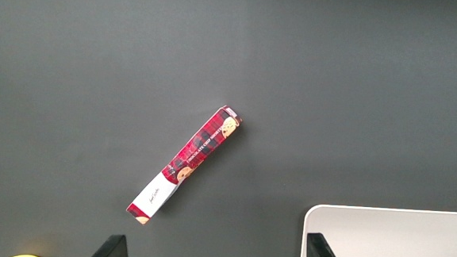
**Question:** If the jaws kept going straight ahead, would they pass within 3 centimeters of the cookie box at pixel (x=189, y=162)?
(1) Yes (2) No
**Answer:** 2

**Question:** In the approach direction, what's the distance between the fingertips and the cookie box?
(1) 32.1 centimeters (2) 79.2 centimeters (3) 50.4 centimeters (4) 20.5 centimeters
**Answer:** 1

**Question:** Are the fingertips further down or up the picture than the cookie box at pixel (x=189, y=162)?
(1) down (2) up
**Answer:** 1

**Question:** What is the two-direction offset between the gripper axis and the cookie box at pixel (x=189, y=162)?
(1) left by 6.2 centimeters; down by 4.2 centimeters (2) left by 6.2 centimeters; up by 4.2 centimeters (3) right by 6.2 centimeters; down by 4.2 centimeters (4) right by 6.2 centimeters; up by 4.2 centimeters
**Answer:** 1

